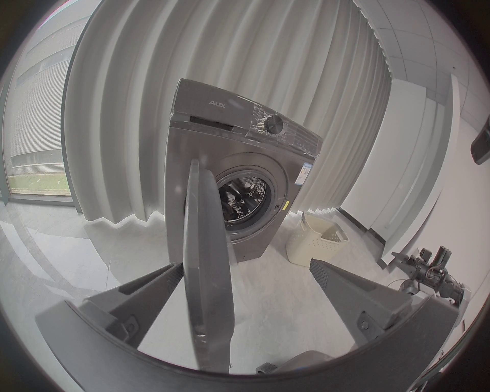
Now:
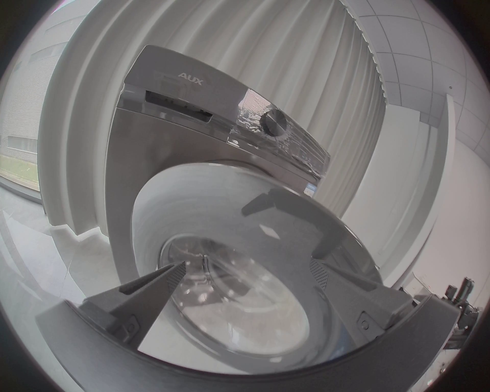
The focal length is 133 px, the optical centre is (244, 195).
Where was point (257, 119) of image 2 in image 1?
[262, 124]
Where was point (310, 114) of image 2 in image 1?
[311, 97]
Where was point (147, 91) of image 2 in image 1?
[191, 116]
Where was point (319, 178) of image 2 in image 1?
[314, 158]
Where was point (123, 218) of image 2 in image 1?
[178, 197]
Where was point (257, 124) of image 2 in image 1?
[262, 127]
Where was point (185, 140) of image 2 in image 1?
[218, 143]
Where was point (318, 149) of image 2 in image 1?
[311, 136]
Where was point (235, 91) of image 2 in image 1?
[247, 108]
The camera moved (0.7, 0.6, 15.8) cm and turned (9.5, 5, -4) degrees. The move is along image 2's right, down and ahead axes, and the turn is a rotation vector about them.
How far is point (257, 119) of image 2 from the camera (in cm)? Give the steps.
In image 1: (262, 124)
Lens distortion: too large to triangulate
Estimated depth ≈ 24.4 cm
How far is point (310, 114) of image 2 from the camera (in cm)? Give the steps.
In image 1: (311, 97)
Lens distortion: too large to triangulate
Estimated depth ≈ 76.3 cm
